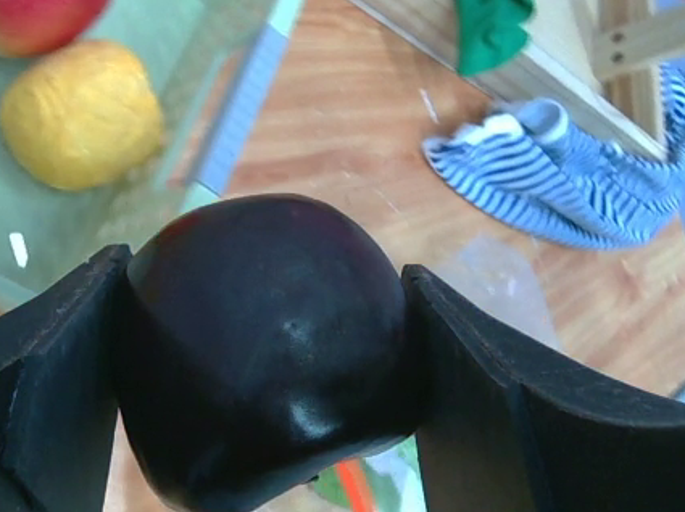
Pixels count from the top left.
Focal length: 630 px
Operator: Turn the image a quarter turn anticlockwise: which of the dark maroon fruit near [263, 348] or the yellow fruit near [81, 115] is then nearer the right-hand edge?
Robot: the dark maroon fruit
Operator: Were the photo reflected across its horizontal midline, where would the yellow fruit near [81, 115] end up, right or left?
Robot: left
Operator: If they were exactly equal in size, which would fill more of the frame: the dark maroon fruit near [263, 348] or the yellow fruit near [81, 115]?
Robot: the dark maroon fruit
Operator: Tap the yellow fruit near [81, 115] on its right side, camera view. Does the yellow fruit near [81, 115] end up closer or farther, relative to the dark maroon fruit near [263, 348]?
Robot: farther
